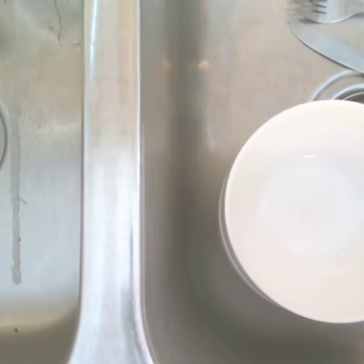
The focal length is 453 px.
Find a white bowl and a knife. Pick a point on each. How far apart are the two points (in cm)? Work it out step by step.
White bowl: pixel (332, 210), depth ≈ 34.3 cm
Knife: pixel (362, 61), depth ≈ 42.6 cm
Difference in the image plane ≈ 14.2 cm
Depth difference = 42.6 - 34.3 = 8.3 cm
Straight-line distance = √(difference in the image plane² + depth difference²) = √(14.2² + 8.3²) = 16.4 cm
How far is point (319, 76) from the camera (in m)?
0.426
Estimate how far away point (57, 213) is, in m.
0.417
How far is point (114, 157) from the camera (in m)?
0.221
